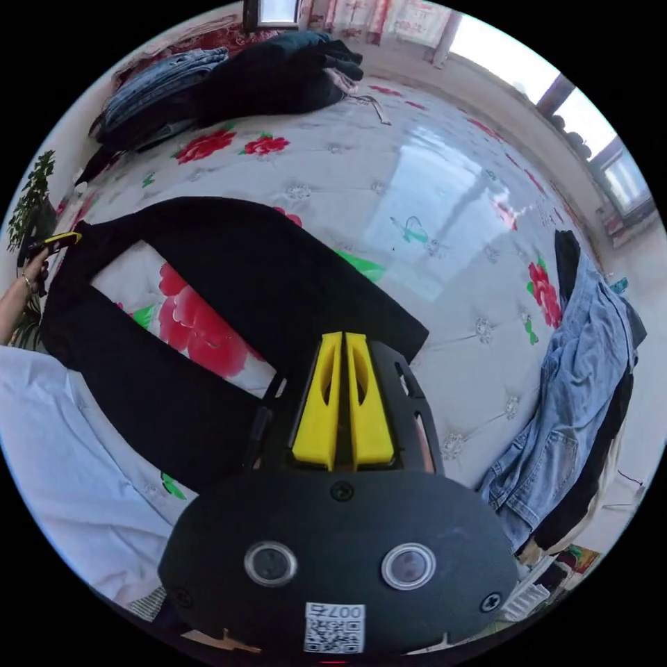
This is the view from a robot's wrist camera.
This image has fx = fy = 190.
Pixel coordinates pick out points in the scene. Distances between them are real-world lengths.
Operator: need distance the spot at (467, 292) to the spot at (298, 200)
Tell me briefly.
Robot: Looks like 10.7 inches.
Operator: need distance the spot at (406, 221) to the spot at (391, 251)
Tell me briefly.
Robot: Looks like 2.7 inches.
Operator: need distance the spot at (439, 414) to the spot at (325, 198)
Tell me briefly.
Robot: Looks like 12.7 inches.
Operator: The spot at (391, 251) is how far from the camera? Tell me briefly.
Robot: Roughly 9.1 inches.
Operator: depth from camera for the spot at (467, 292)
Tell me briefly.
Robot: 9.2 inches, roughly.
Operator: Distance of the spot at (239, 431) from camera < 10 inches? Write 1 for yes and 0 for no.
Robot: 1
Operator: Tell me if the spot at (406, 221) is nearer to the camera than 7.6 inches. Write 1 for yes and 0 for no.
Robot: 0
